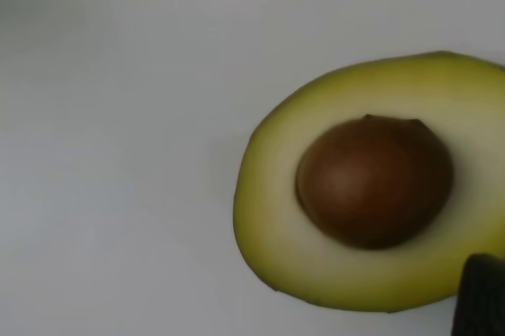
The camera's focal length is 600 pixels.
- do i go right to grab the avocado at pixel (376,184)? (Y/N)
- Y
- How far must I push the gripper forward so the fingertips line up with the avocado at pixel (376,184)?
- For the fingertips to be even with the avocado at pixel (376,184), the arm must advance 3cm.
